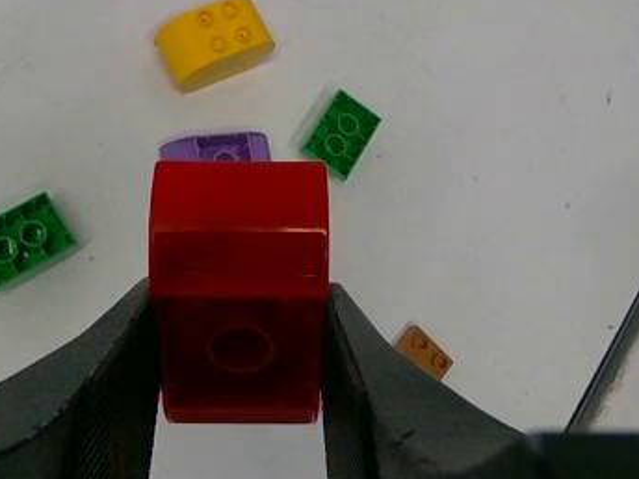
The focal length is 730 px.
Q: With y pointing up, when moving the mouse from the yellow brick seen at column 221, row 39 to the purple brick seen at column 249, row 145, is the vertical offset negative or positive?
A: negative
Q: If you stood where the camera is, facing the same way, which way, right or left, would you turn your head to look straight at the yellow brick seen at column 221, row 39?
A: left
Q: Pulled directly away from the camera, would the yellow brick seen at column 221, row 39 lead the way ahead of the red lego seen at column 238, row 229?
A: yes
